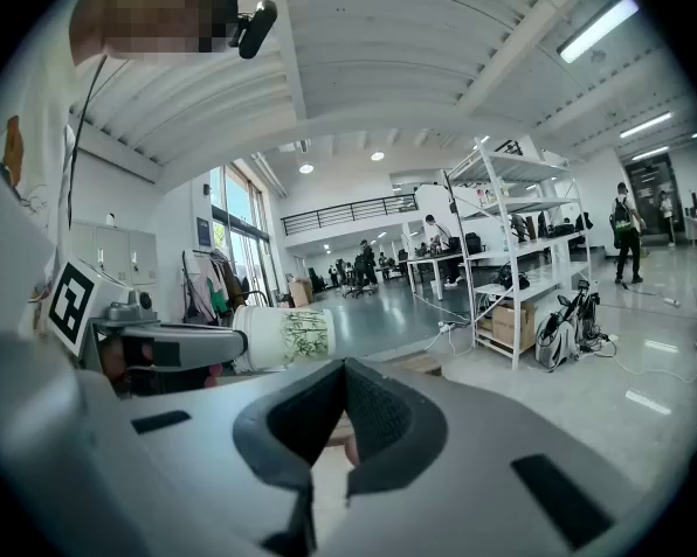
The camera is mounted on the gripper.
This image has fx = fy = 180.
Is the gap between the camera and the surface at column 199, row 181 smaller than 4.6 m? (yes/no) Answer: Yes.
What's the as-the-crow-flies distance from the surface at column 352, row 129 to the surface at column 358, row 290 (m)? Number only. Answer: 3.93
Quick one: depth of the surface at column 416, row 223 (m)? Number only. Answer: 6.11
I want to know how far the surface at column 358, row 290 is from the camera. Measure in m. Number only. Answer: 4.95
